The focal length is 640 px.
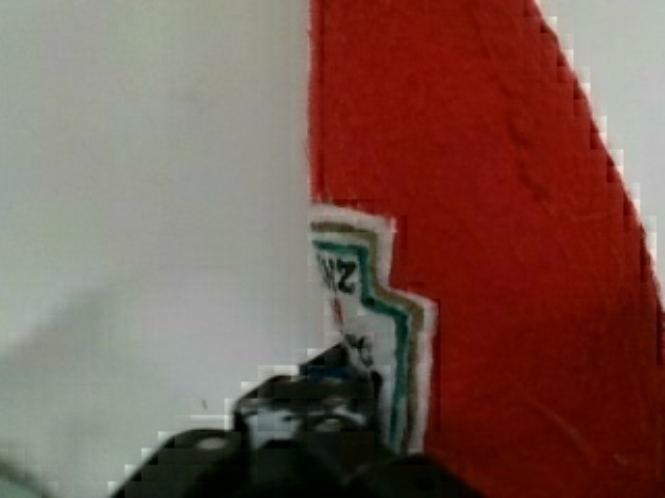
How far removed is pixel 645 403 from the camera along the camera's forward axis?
131mm

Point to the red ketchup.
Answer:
[501,208]

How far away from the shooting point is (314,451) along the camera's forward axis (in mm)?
102

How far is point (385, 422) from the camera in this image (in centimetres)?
13.4

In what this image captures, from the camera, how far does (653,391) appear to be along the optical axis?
13.1 cm

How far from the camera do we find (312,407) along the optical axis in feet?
0.39
